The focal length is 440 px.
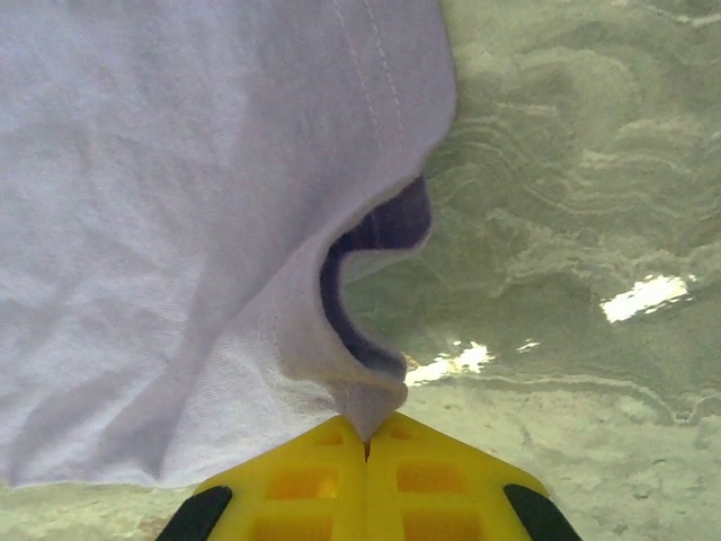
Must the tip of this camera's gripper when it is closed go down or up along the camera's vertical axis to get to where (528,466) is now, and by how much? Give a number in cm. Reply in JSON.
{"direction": "down", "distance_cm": 1.9}

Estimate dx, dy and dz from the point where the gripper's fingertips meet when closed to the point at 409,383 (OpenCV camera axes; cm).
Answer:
(1.2, -0.4, 3.1)

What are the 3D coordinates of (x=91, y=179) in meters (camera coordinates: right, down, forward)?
(-0.081, -0.027, 0.131)

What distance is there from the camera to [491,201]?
103 mm

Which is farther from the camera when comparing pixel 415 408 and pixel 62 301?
pixel 62 301

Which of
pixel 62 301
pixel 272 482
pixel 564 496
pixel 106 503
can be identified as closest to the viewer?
pixel 272 482

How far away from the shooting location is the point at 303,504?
0.059 metres

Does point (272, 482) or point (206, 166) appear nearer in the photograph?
point (272, 482)

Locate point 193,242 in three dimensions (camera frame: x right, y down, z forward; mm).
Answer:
(-50, -8, 129)

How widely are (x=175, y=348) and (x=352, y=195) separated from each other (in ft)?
0.269

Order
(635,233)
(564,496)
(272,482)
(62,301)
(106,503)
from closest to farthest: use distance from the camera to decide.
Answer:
(272,482)
(635,233)
(564,496)
(62,301)
(106,503)

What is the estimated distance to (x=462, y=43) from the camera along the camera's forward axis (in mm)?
94

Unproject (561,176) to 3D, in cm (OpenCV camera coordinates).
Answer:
(4.4, -2.1, 9.8)

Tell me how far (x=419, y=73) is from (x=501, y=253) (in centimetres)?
4.6

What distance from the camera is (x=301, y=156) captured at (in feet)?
0.366

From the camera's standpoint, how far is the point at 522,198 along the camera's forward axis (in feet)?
0.332

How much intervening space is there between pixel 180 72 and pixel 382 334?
0.088 meters

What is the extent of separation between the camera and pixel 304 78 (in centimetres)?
10.6

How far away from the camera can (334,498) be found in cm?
6.1

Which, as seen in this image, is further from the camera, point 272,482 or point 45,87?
point 45,87

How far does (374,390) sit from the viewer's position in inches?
3.30

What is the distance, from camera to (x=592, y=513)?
12.0cm

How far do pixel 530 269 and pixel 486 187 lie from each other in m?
0.023

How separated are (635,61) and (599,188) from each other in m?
0.026

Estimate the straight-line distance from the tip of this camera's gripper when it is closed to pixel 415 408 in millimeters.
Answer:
35

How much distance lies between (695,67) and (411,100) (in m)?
0.056

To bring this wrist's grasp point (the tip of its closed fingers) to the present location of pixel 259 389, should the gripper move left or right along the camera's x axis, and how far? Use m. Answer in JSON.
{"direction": "left", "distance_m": 0.031}
